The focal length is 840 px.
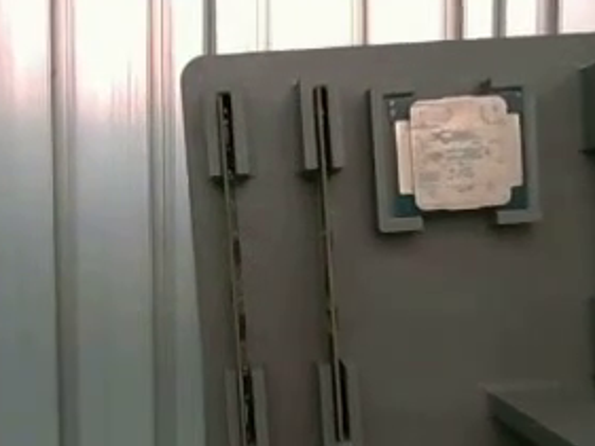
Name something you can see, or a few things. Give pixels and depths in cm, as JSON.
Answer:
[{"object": "processor chip", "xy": [458, 155], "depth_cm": 32.8}, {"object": "ram stick", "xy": [331, 288], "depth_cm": 32.9}]

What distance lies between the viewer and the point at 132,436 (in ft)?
1.106

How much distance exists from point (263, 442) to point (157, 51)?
6.38 inches

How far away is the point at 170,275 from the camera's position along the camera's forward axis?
340mm

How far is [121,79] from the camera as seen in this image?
341 millimetres

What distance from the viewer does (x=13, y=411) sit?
33.4cm

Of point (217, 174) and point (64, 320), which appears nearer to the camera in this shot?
point (217, 174)

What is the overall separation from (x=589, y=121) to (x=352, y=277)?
0.371ft

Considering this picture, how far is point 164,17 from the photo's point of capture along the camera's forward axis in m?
0.344

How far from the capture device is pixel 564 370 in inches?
13.53

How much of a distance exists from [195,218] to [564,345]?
0.524 feet

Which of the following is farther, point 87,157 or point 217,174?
point 87,157

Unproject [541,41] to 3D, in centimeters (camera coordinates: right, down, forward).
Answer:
(9.8, -7.3, 34.7)

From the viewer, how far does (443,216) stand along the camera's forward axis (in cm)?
33.9

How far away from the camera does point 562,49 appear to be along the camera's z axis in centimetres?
34.7

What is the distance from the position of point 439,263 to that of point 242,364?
8.9 centimetres

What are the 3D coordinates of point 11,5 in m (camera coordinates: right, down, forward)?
(-0.115, -0.087, 0.338)
